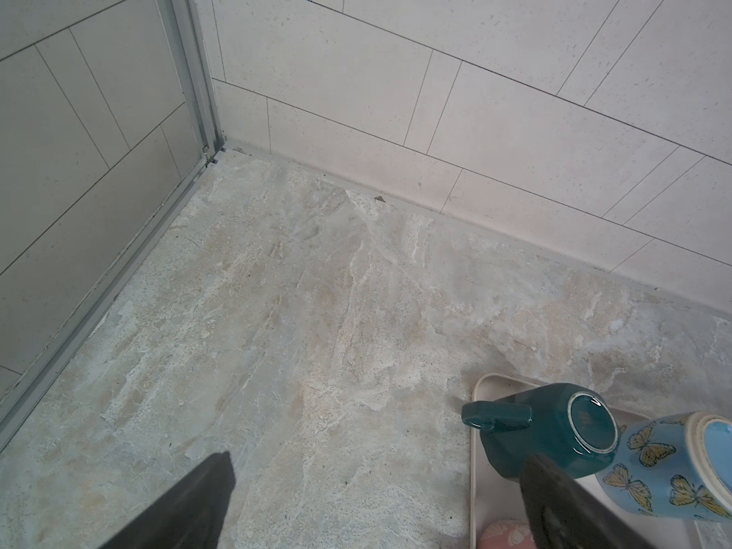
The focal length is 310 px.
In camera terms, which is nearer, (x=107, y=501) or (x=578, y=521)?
(x=578, y=521)

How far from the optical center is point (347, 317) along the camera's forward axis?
0.39 m

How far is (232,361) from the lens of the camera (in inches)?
13.12

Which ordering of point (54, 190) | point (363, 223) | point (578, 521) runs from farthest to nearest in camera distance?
point (363, 223) > point (54, 190) > point (578, 521)

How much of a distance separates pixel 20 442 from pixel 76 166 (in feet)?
0.83

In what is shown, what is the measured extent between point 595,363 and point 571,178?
253mm

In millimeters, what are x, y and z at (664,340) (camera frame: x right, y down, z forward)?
(479, 99, 468)

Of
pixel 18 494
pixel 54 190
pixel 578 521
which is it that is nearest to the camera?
pixel 578 521

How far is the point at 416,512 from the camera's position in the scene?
0.947 ft

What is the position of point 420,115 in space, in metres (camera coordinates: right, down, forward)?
(0.077, -0.206, 0.438)

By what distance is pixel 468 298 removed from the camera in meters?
0.44

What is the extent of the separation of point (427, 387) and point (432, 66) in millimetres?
369

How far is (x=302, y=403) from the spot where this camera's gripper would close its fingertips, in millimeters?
254

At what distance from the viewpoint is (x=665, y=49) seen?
1.072ft

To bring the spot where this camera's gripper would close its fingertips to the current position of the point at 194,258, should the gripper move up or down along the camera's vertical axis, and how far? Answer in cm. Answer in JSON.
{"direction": "up", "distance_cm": 7.4}

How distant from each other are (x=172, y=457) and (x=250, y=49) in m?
0.46

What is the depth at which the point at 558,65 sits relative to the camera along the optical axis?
359 mm

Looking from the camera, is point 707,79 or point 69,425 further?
point 707,79

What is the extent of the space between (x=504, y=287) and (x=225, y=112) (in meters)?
0.51

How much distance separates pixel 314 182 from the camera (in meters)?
0.50

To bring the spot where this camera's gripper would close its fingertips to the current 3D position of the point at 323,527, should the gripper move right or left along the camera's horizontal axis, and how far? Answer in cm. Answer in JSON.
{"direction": "left", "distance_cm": 4.1}

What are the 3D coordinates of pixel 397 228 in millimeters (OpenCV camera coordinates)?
(50, -64, 481)

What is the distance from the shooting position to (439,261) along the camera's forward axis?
18.24 inches

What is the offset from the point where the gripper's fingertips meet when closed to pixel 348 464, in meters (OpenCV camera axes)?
(-0.019, 0.123, 0.210)

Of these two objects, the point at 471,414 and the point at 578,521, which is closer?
the point at 578,521

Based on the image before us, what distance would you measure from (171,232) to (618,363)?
0.64 meters

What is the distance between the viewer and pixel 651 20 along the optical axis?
0.31 metres
